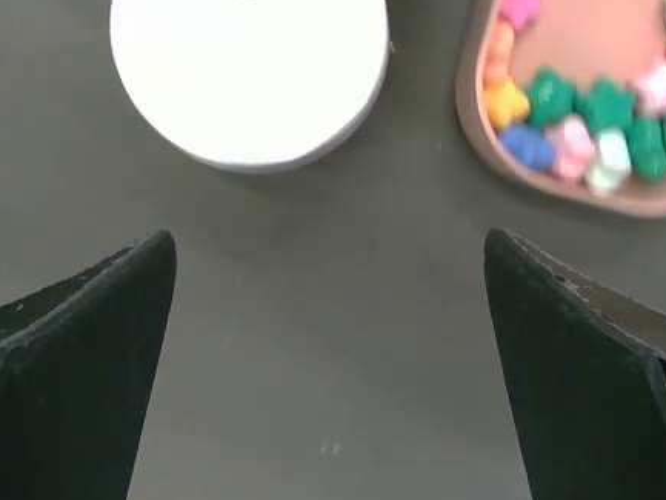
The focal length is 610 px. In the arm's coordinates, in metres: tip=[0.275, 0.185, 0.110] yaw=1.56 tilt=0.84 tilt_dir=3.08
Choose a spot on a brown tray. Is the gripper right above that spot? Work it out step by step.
Brown tray: pixel (583, 19)
Spot straight below the gripper: (315, 210)
Gap right in the picture: about 0.108 m
Gap up in the picture: about 0.079 m
Picture right, in the arm's axes = (cos(yaw), sin(yaw)) = (cos(1.56), sin(1.56)) = (0.011, 1.000)
Picture up, in the arm's axes = (-sin(yaw), cos(yaw)) = (-1.000, 0.011)
Move = gap right * picture right + gap up * picture up = 0.108 * (0.011, 1.000) + 0.079 * (-1.000, 0.011) = (-0.078, 0.109) m
Target = tip + move = (0.275, 0.185) + (-0.078, 0.109) = (0.197, 0.294) m
Length of the move = sqrt((-0.078)^2 + 0.109^2) = 0.134 m
Lined up (within 0.02 m)? 0.134 >= 0.02, so no
